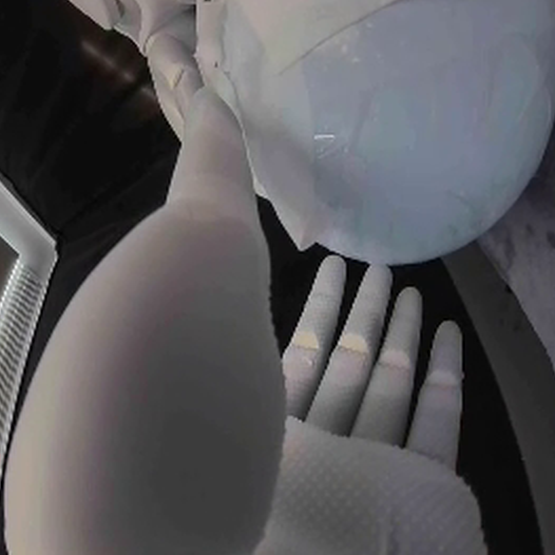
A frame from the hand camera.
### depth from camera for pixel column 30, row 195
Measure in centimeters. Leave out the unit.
116.6

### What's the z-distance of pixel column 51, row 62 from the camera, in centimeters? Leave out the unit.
79.8

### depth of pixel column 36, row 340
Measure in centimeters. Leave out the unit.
111.7

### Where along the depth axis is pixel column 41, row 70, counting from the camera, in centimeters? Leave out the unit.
80.1

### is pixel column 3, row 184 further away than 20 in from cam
Yes

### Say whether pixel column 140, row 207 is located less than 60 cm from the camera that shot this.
No

